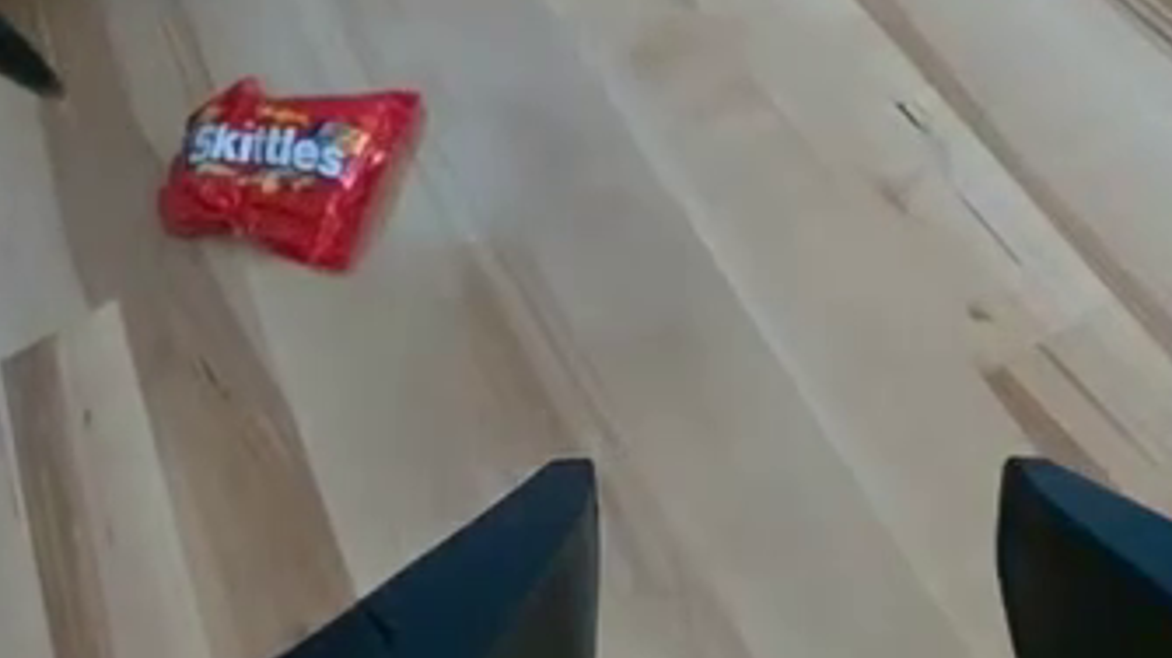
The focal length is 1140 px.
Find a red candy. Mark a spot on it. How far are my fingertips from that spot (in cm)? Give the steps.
Where the fingertips would meet: pixel (818, 506), depth ≈ 10.9 cm
Red candy: pixel (285, 155), depth ≈ 37.9 cm
Forward = object depth - fingertip depth = 37.9 - 10.9 = 27.0 cm
Right of the fingertips ≈ -15.2 cm
Down from the fingertips ≈ -7.1 cm
Straight-line distance = √(forward² + right² + down²) = √(27.0² + (-15.2)² + (-7.1)²) = 31.8 cm
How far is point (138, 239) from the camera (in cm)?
39.4
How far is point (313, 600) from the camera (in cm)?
31.5
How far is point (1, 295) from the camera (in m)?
0.39
